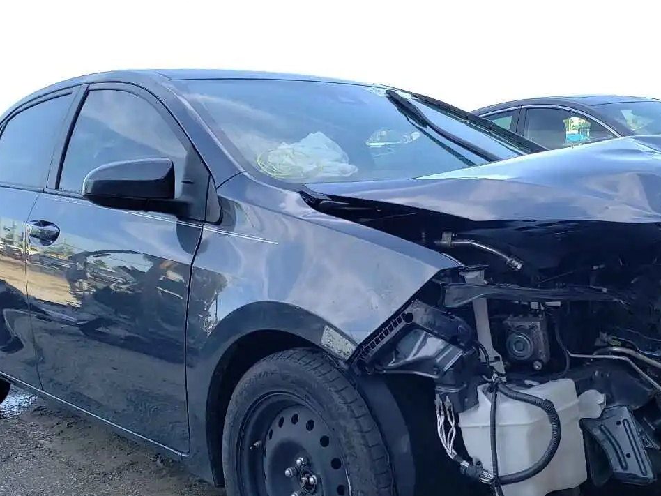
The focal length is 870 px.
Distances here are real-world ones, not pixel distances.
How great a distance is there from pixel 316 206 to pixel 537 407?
3.00 feet

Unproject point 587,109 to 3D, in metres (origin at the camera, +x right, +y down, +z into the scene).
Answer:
(2.04, -1.10, 6.83)

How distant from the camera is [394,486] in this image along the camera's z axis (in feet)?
7.69

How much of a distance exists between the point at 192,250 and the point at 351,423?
917mm

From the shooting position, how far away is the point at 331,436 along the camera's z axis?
2491 millimetres

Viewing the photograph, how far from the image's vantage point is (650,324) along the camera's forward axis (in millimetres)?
2502

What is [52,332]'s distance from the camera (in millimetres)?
3761

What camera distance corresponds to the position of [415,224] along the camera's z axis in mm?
2541

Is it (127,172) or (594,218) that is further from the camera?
(127,172)

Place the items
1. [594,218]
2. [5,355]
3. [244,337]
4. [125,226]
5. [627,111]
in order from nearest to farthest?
[594,218], [244,337], [125,226], [5,355], [627,111]

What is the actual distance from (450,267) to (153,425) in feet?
4.84

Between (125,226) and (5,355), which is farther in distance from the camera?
(5,355)

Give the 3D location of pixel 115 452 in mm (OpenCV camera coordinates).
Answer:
(-1052, 1005, 4324)

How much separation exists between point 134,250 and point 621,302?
1737 mm

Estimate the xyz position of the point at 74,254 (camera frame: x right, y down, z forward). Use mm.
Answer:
(-1014, 28, 3554)

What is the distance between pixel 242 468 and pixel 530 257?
1166 mm

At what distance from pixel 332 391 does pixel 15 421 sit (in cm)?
310

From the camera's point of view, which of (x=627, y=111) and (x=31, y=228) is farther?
(x=627, y=111)

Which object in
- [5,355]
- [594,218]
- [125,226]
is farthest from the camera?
[5,355]

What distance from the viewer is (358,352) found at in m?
2.37

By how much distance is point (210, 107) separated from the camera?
329 cm

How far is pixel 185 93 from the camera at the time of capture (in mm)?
3379

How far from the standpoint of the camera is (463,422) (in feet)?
7.57
